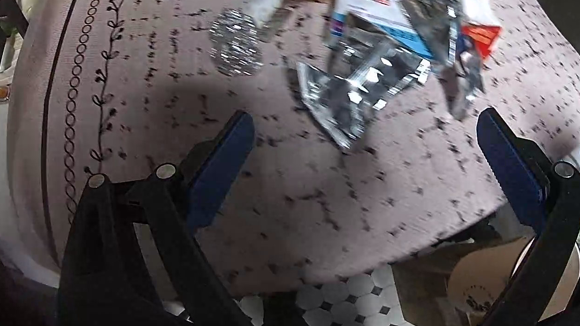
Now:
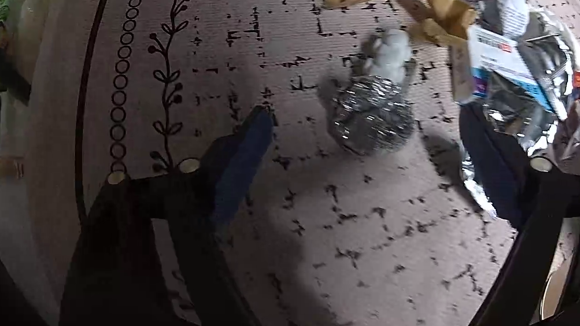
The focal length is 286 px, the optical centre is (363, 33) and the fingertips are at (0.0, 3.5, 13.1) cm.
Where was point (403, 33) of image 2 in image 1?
out of view
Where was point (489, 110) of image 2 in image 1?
[345, 47]
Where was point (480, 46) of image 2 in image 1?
out of view
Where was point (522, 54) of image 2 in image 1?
[405, 8]
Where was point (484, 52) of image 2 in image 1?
[354, 3]
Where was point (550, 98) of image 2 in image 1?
[430, 46]
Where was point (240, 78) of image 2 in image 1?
[160, 24]
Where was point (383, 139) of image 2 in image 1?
[227, 52]
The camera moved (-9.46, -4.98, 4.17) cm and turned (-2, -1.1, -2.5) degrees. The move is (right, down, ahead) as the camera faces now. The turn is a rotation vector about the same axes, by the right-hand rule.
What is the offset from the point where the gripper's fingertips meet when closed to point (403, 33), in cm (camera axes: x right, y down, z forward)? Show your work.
In image 1: out of view, so can't triangulate
Depth by eye ≈ 18.6 cm
Right of the camera = (x - centre x) · depth / focal length = (403 - 363) · 18.6 / 286 = 2.6 cm
Down from the camera = (y - centre y) · depth / focal length = (33 - 33) · 18.6 / 286 = 0.0 cm
From the fingertips = (right, down, depth) - fingertips = (2.6, 0.0, 18.6) - (0.0, 3.5, 13.1) = (2.6, -3.5, 5.5) cm
If I closed now, would that point be between the fingertips? no
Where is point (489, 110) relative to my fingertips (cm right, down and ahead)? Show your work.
In image 1: (345, 47)
Lens distortion: too large to triangulate
Depth by eye ≈ 17.3 cm
Right of the camera ≈ 8.4 cm
Down from the camera ≈ 5.2 cm
From the fingertips = (right, down, depth) - fingertips = (8.4, 5.2, 17.3) - (0.0, 3.5, 13.1) = (8.4, 1.7, 4.2) cm
If I closed now, would that point be between the fingertips? no
